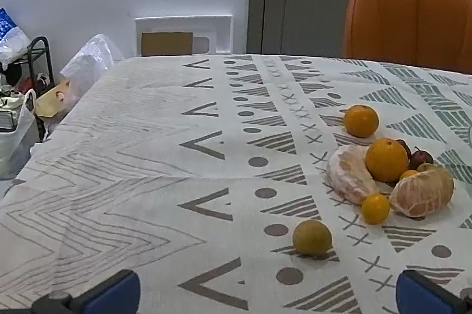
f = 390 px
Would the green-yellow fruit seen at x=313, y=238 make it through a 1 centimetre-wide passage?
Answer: Nope
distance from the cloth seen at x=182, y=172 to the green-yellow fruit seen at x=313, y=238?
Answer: Approximately 14.0 centimetres
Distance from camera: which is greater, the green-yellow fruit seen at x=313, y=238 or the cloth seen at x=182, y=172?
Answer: The cloth
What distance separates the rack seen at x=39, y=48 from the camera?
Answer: Approximately 157.4 centimetres
